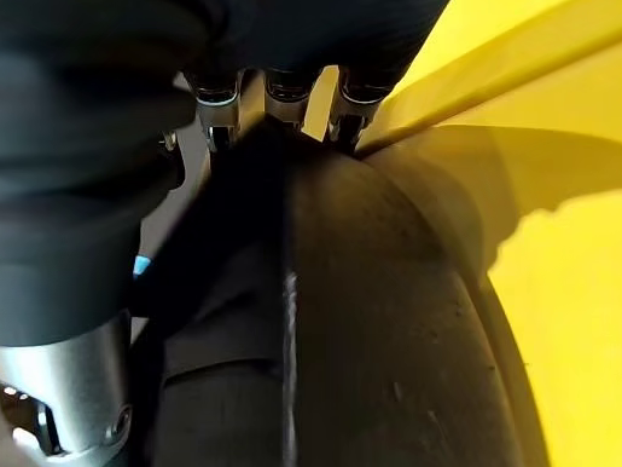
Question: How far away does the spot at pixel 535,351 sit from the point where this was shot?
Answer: The spot at pixel 535,351 sits 10.3 centimeters from the camera.

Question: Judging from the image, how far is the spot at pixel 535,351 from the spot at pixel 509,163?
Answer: The actual distance between the spot at pixel 535,351 and the spot at pixel 509,163 is close to 5.2 centimeters.

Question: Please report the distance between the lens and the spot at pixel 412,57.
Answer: The camera sees the spot at pixel 412,57 at a depth of 9.7 centimeters.

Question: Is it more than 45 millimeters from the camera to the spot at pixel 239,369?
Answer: yes

